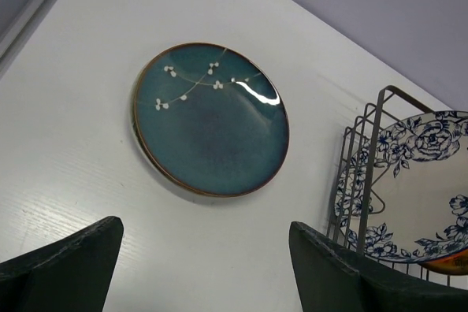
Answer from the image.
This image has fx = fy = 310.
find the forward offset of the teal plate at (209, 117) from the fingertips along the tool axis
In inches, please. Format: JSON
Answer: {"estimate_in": 10}
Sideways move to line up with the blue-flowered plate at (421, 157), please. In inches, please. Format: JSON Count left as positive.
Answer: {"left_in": -11}
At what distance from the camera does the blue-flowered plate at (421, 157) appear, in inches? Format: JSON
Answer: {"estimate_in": 16}
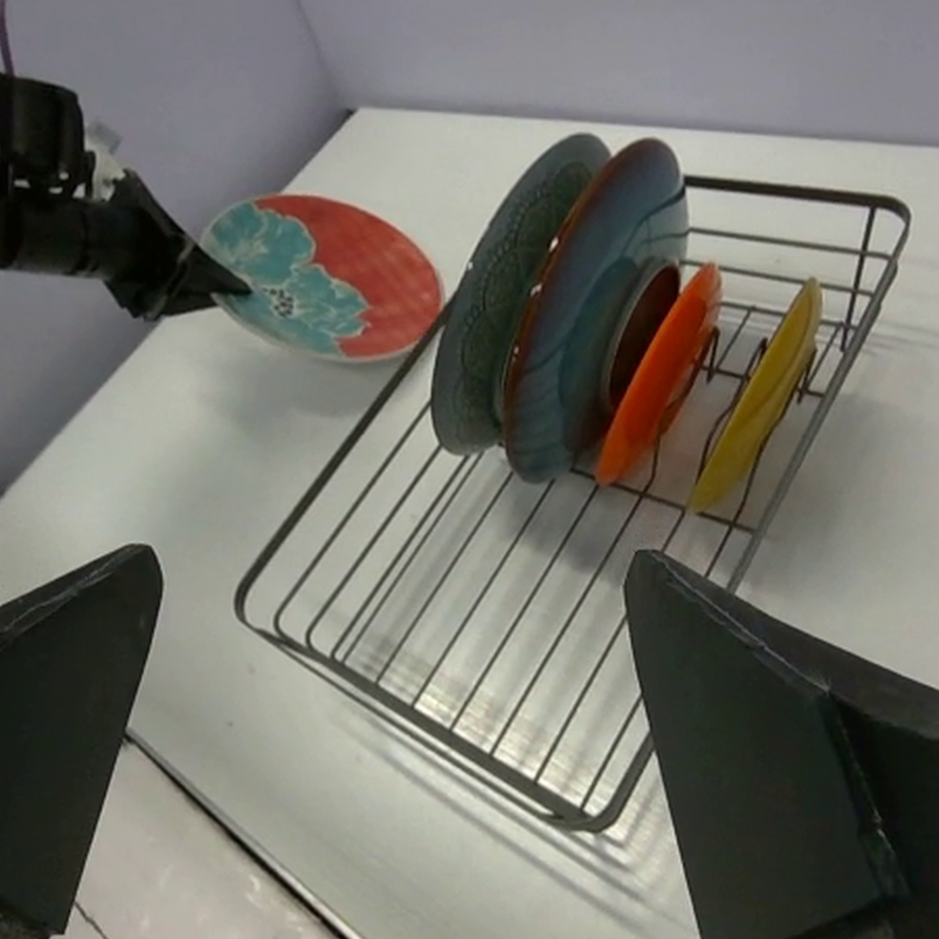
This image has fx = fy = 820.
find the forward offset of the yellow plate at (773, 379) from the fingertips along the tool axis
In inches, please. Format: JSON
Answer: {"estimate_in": 9}
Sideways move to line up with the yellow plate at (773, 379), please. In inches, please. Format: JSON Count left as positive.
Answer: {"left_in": -7}
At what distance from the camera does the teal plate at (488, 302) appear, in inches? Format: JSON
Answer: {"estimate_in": 17}
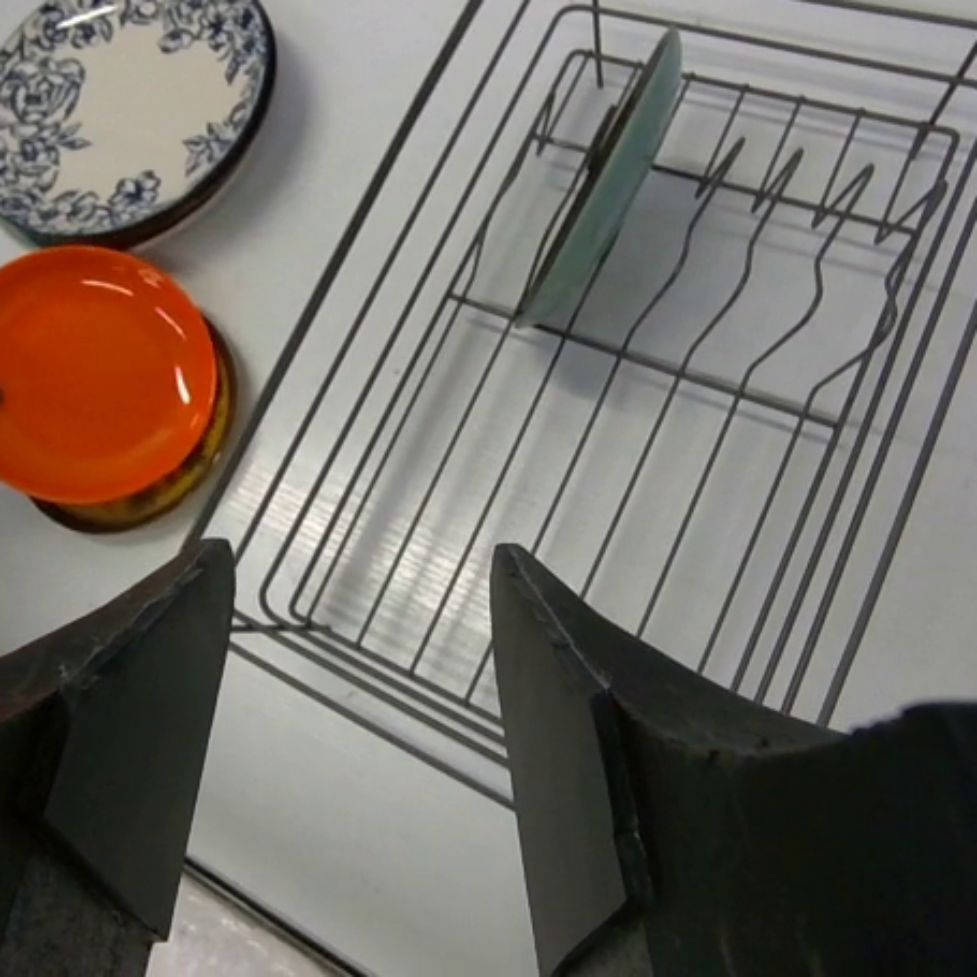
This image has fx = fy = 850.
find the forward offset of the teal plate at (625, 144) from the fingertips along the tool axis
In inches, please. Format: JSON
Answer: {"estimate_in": 9}
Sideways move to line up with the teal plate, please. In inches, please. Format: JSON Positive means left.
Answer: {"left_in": -4}
